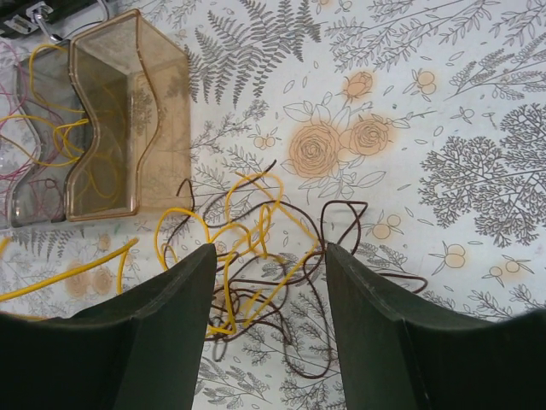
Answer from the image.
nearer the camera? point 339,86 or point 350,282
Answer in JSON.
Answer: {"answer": "point 350,282"}
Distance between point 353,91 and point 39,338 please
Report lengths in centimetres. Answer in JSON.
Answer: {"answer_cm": 24.2}
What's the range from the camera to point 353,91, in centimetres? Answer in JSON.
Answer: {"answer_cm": 24.3}
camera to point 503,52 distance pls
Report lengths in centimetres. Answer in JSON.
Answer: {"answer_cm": 20.5}
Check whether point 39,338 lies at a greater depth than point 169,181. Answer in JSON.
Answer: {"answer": false}
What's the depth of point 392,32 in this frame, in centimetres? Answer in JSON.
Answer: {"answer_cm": 23.5}
